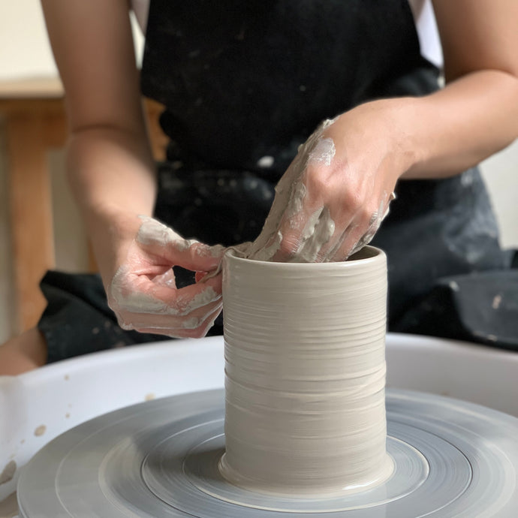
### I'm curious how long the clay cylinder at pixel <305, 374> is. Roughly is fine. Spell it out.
sixteen centimetres

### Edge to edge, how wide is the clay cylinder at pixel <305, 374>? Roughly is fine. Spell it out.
eleven centimetres

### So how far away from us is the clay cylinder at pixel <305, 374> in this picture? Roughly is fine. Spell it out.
seventy-two centimetres

